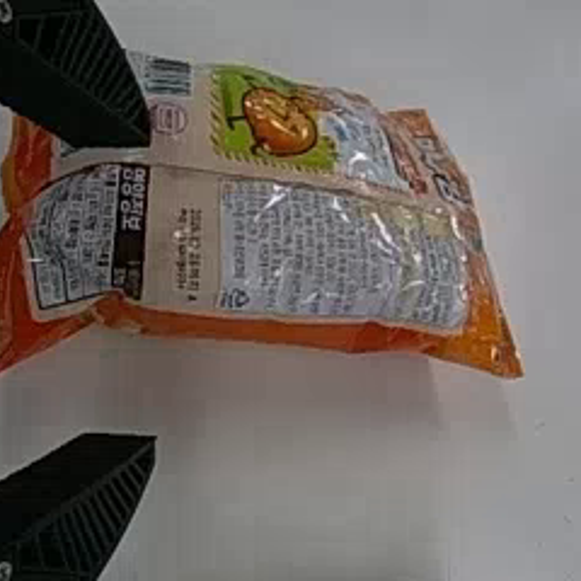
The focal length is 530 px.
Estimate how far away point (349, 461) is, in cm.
24.5
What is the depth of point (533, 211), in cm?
37.3
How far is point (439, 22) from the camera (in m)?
0.433
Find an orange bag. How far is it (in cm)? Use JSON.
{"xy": [313, 255], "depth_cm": 20.5}
